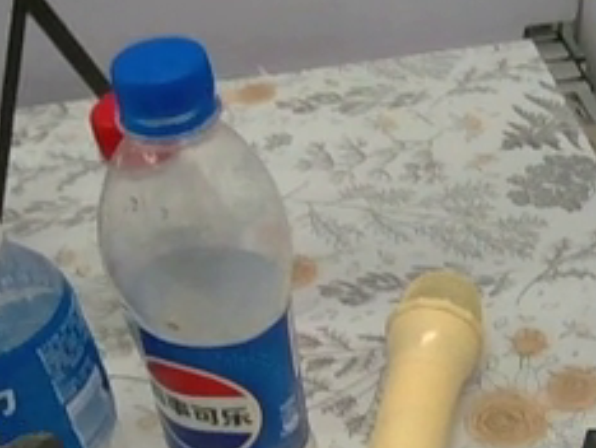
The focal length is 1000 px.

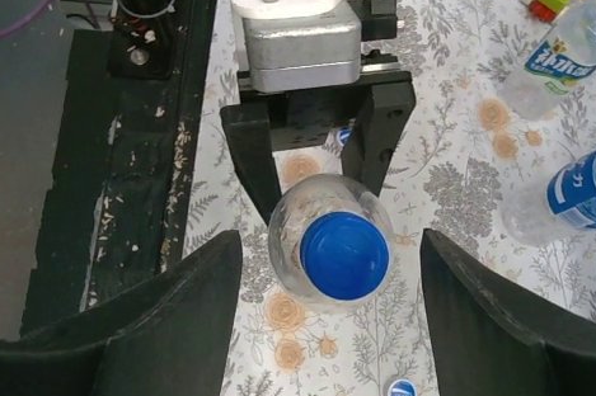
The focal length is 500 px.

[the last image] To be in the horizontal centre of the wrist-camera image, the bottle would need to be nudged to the left.
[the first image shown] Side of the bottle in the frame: left.
